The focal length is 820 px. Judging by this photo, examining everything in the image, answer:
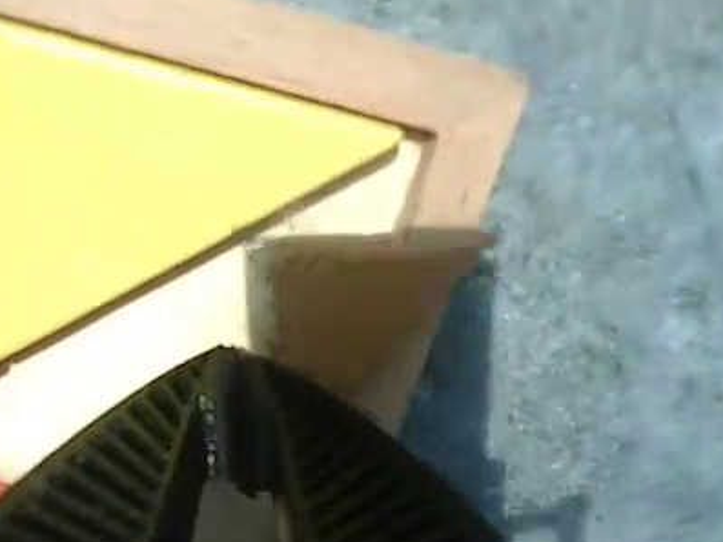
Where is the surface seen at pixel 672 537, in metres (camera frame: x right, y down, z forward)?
(0.052, 0.045, 0.146)

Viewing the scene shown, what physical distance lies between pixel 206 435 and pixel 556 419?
57 mm

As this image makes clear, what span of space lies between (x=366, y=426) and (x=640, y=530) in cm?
6.4

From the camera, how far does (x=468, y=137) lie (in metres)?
0.11

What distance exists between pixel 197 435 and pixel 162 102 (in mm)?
44

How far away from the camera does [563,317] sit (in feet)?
0.42

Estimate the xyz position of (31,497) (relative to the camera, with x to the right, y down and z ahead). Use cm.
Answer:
(-3.6, 2.5, 9.0)

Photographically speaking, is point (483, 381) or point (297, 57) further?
point (483, 381)

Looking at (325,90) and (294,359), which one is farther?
(294,359)

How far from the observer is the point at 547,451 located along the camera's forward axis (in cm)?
13.9

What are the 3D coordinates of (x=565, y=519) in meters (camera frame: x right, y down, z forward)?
(0.034, 0.041, 0.144)

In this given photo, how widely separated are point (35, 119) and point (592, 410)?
0.311 ft

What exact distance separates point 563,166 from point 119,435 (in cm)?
7.1

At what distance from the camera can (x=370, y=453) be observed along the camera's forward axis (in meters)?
0.10

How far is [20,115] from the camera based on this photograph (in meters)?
0.10

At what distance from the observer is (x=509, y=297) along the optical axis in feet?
0.42

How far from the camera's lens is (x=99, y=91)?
0.10 meters

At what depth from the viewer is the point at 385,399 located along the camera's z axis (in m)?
0.13

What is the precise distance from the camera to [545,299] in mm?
128
